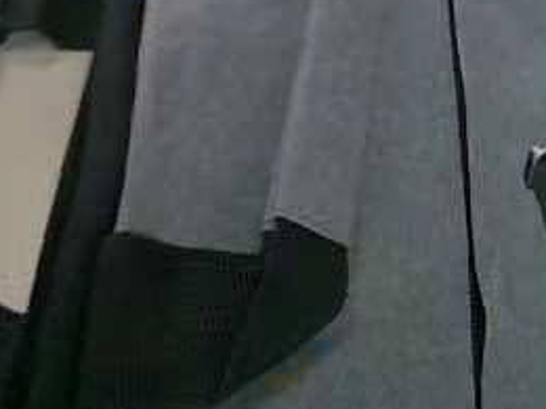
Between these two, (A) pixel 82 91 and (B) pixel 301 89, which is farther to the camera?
(A) pixel 82 91

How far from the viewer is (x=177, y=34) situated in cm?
20.6

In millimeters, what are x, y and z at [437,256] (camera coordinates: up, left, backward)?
(-10, -35, -183)

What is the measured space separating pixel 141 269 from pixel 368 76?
79mm

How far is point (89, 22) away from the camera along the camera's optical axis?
0.891 ft

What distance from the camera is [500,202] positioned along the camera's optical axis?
0.643 ft

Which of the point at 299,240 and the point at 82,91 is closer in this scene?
the point at 299,240

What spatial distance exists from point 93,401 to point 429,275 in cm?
7.5

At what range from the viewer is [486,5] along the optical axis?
23.7 centimetres

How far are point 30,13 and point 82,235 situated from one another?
4.94 inches

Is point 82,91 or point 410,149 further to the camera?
point 82,91

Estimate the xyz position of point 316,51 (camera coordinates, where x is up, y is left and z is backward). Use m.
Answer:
(0.039, -0.011, -0.207)

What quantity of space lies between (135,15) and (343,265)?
3.50 inches

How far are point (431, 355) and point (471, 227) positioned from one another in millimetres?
34

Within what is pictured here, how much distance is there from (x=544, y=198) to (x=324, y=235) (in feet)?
0.242

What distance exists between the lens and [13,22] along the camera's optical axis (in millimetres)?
262

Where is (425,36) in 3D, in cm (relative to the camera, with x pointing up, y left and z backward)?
(4.5, -4.0, -22.2)

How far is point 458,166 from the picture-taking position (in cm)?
19.8

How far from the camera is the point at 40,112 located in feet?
0.825

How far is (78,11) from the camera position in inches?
10.74

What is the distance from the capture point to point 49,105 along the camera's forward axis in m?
0.253
